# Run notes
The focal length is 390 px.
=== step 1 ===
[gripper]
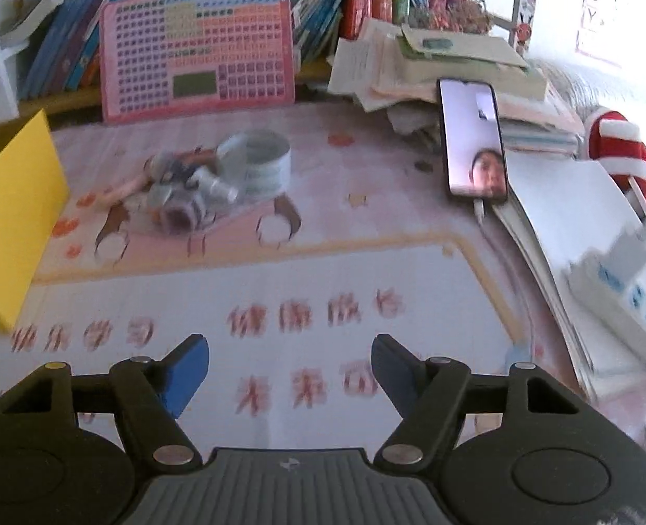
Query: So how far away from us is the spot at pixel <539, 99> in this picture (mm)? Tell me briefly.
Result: Around 435mm.
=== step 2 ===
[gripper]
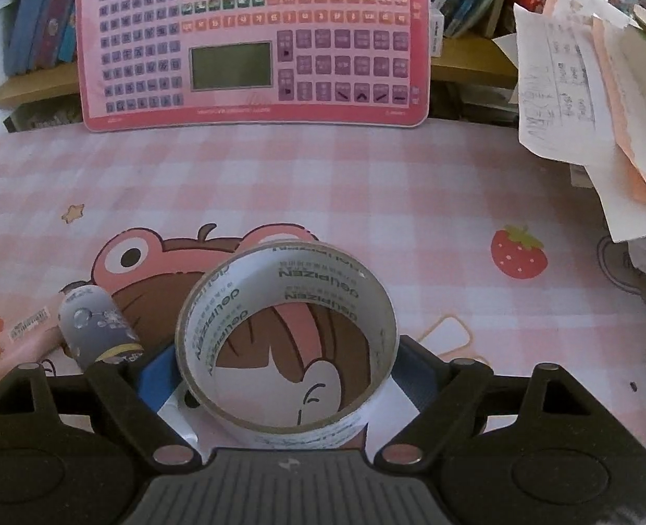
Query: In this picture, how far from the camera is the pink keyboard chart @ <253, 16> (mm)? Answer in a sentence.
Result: The camera is 256mm from the pink keyboard chart @ <253, 16>.
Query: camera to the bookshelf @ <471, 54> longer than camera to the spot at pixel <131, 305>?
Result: yes
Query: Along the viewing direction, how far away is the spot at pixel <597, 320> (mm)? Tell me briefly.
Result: 180mm or so.
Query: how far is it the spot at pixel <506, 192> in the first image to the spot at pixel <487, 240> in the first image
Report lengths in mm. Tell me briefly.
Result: Close to 66mm.
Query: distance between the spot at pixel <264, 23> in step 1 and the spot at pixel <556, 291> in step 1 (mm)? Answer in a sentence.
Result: I'd say 544mm.
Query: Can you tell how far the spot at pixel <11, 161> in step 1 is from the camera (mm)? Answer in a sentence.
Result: It's about 265mm away.
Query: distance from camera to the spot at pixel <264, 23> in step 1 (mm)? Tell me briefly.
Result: Somewhere near 523mm.
